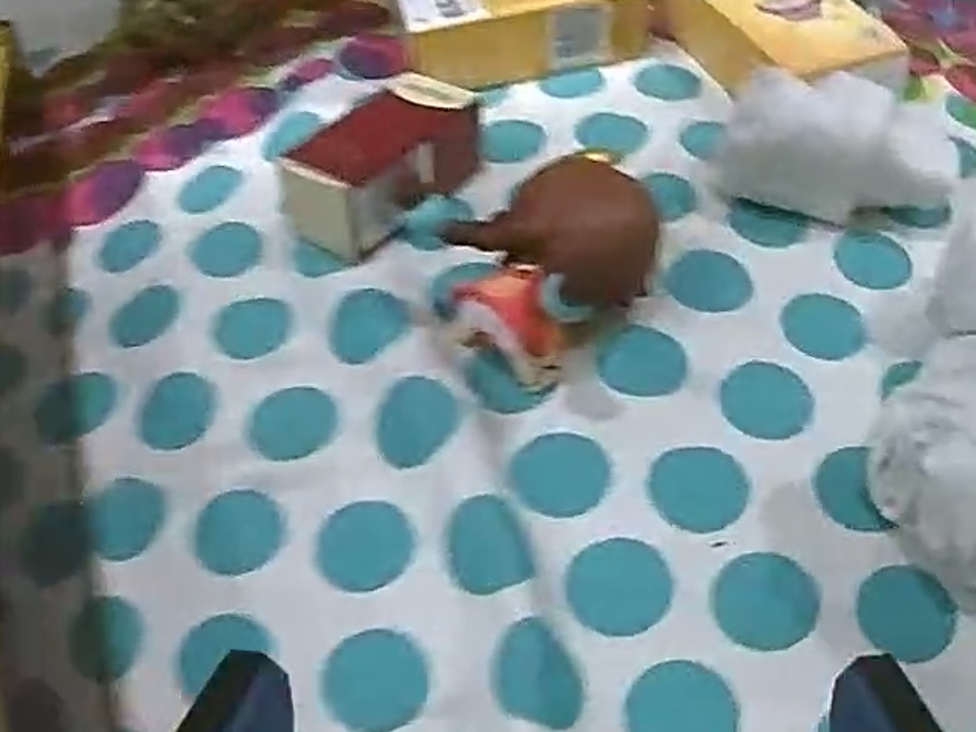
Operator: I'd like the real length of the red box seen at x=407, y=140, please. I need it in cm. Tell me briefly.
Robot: The estimated length of the red box seen at x=407, y=140 is 6.6 centimeters.
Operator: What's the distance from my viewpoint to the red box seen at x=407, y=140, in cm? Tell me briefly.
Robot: The red box seen at x=407, y=140 has a depth from the camera of 25.8 centimeters.
